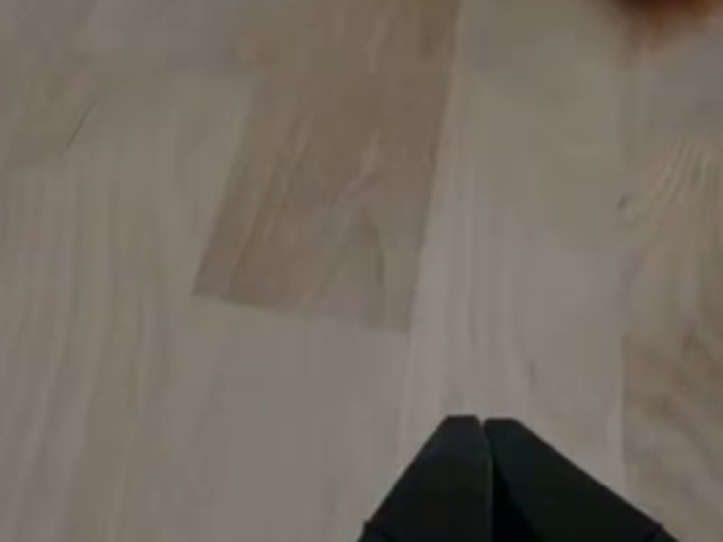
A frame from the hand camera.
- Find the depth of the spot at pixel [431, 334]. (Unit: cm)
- Looking through the camera, the spot at pixel [431, 334] is about 17.2 cm away.
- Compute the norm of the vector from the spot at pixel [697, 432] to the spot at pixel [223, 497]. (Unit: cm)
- Between the spot at pixel [697, 432] and the spot at pixel [223, 497], the distance is 9.0 cm.
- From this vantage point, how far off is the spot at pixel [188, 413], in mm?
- The estimated depth of the spot at pixel [188, 413] from the camera is 159 mm.
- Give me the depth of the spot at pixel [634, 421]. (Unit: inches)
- The camera is separated from the spot at pixel [634, 421] by 6.5 in.
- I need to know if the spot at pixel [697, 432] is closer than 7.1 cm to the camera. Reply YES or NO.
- NO
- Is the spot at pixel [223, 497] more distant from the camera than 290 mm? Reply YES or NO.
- NO
